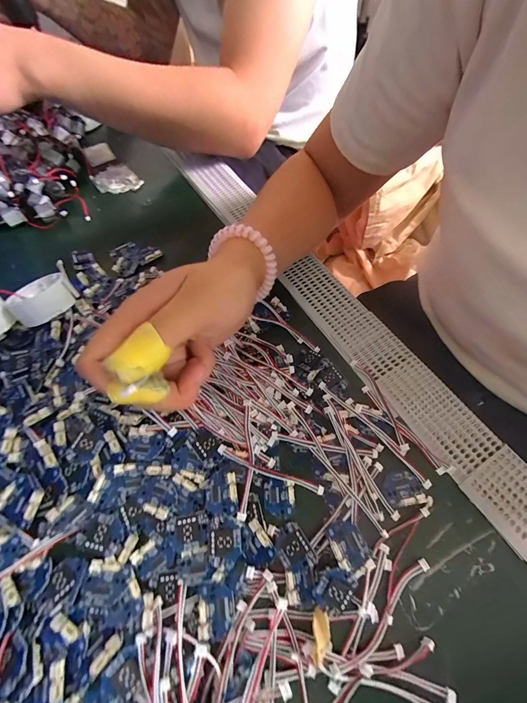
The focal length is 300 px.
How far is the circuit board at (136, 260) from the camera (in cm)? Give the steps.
Edge pixels: (117, 276), (160, 250)
True span ≈ 5.5 cm
Span in pixels = √((160 − 117)² + (276 − 250)²) = 50 px
Depth = focal length × true span / span in pixels = 300 × 5.5 / 50 = 33.0 cm
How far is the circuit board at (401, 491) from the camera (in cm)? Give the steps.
Edge pixels: (381, 490), (425, 490)
True span ≈ 3.2 cm
Span in pixels = 425 − 381 = 44 px
Depth = focal length × true span / span in pixels = 300 × 3.2 / 44 = 21.8 cm
